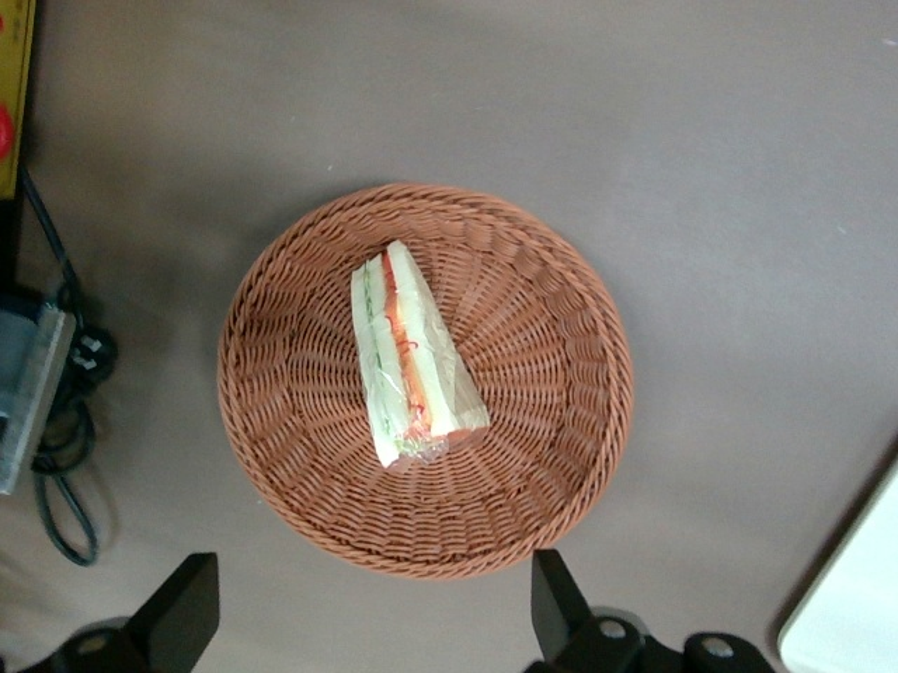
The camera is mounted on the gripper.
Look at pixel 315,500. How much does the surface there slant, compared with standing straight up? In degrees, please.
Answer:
Approx. 33 degrees.
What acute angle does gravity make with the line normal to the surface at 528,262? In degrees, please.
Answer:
Approx. 66 degrees.
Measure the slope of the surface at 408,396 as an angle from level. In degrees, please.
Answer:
Approx. 43 degrees.
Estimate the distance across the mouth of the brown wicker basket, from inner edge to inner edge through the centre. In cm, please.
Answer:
Approx. 27 centimeters.
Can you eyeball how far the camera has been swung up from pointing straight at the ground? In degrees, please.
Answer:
Approx. 14 degrees.
